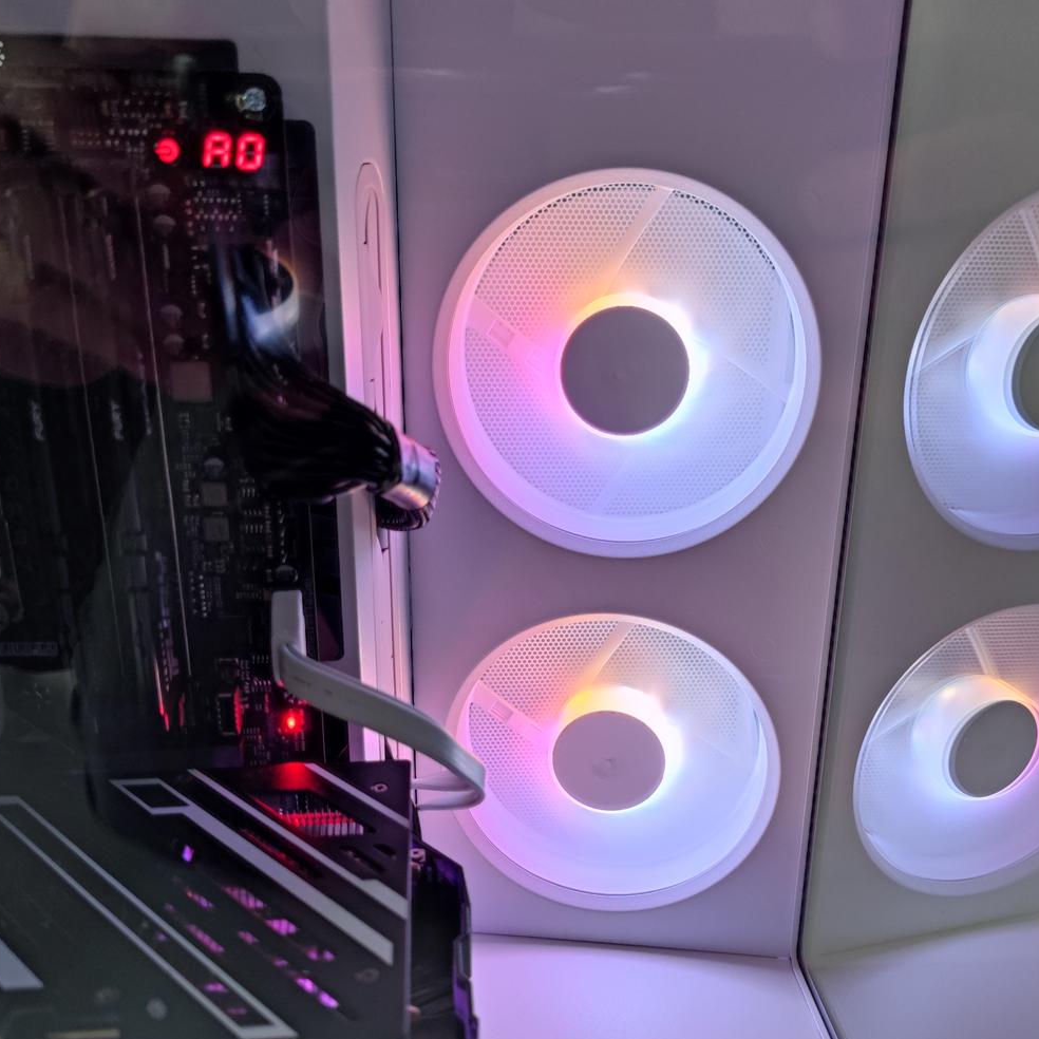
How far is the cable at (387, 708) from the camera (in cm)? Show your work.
Opposite edges: (270, 609), (479, 804)
Physical span: about 8.2 cm
Span in the image = sqrt((479 - 270)^2 + (804 - 609)^2) = 286 px
Focal length: about 1100 px
Depth = focal length * physical span / span in the image = 1100 * 8.2 / 286 = 31.5 cm
